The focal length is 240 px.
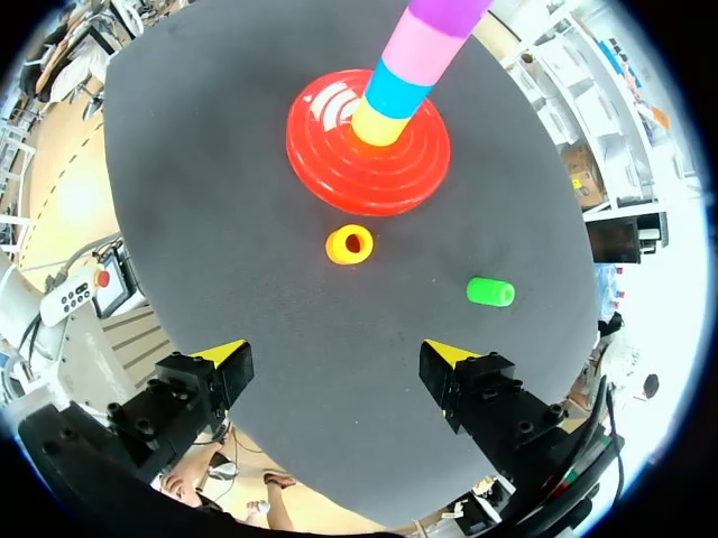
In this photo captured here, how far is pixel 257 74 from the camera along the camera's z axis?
20.1 centimetres

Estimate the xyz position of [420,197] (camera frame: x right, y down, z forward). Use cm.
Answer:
(7.0, -6.0, 20.9)

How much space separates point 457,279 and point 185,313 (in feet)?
0.937

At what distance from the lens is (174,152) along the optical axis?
19.0cm

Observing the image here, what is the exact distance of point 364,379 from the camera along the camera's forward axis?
222 millimetres

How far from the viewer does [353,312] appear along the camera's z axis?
220 millimetres

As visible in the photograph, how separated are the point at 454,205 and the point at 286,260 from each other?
0.609ft

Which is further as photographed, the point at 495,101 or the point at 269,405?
the point at 495,101

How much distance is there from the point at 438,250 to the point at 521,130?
27.6cm

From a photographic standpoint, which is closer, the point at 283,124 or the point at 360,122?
the point at 360,122

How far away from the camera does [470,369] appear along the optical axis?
0.222ft

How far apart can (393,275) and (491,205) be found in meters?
0.158

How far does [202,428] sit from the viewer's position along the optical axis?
50 millimetres

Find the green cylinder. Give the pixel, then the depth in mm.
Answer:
(489, 290), 204 mm

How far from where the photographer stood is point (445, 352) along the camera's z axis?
88 mm

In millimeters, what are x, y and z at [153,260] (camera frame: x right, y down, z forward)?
(-200, -1, 189)

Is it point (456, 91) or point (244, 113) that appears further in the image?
point (456, 91)

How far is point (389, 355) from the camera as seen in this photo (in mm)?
226

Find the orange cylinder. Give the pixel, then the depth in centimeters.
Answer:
(349,244), 17.6 centimeters
